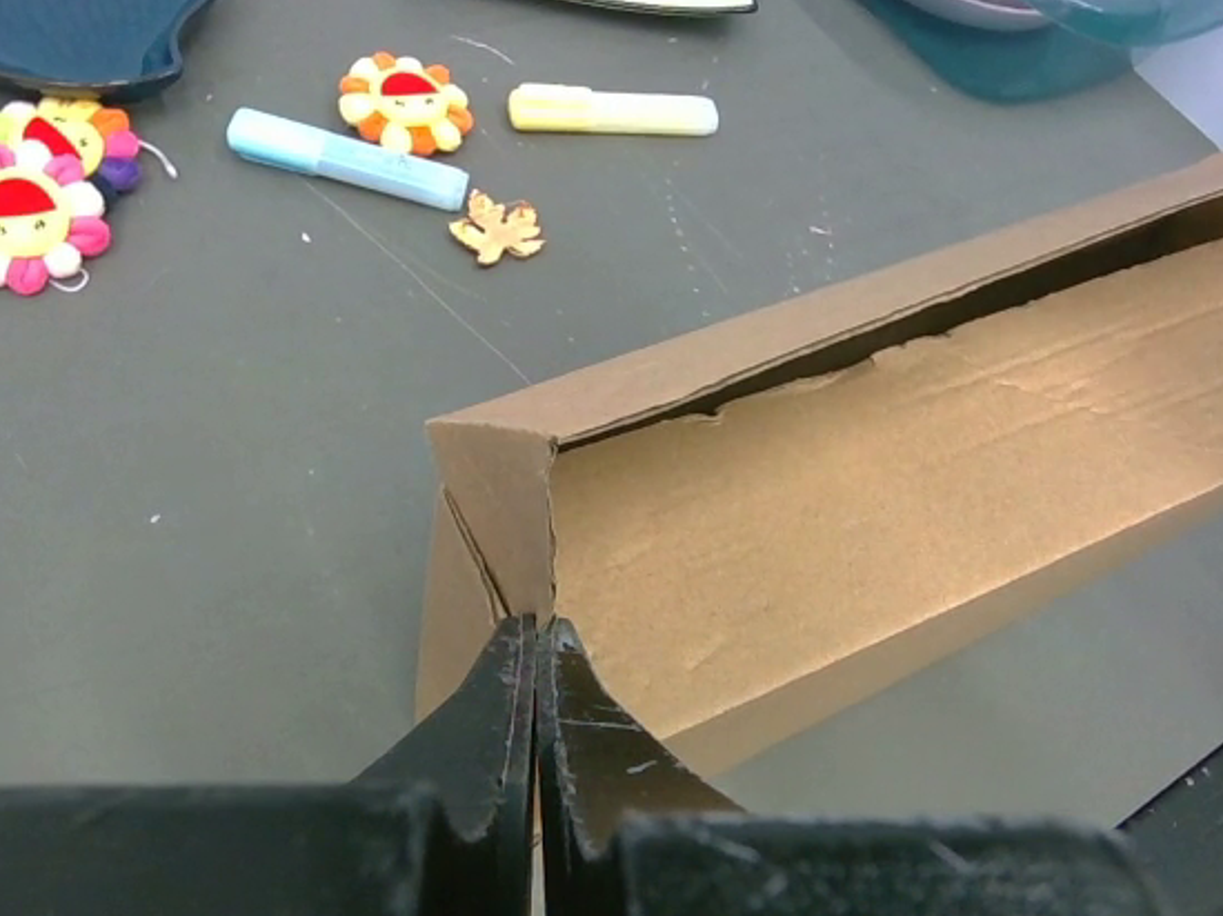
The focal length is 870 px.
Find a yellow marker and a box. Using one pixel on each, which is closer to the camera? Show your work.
Yellow marker: pixel (543, 105), depth: about 46.2 cm
Box: pixel (790, 503), depth: about 17.7 cm
Depths: 17.7 < 46.2
Closer to the camera: box
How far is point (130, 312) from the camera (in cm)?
38.0
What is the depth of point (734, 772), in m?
0.334
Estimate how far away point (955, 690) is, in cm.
36.5
